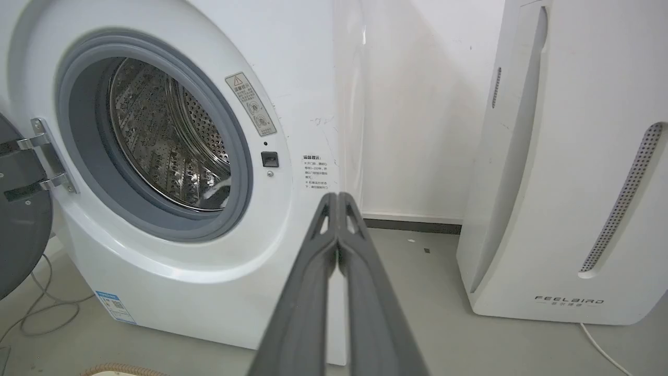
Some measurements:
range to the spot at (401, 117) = 78 centimetres.
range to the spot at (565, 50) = 36 centimetres.
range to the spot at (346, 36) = 32 centimetres.
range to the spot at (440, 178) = 84 centimetres.
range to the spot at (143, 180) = 54 centimetres.
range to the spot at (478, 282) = 63 centimetres.
